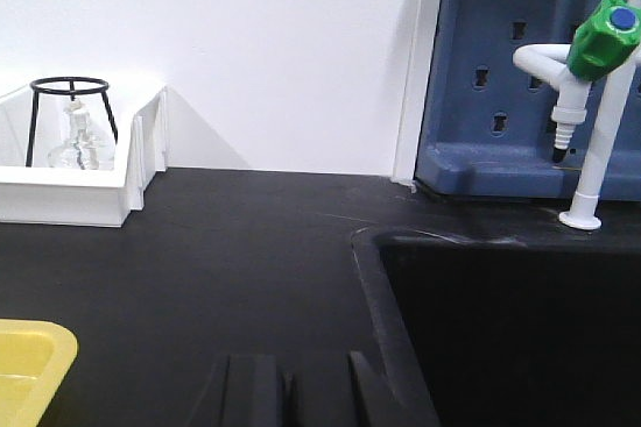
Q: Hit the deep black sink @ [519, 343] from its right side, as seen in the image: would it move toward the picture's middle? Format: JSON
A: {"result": "yes"}
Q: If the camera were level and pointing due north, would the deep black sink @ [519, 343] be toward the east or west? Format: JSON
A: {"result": "east"}
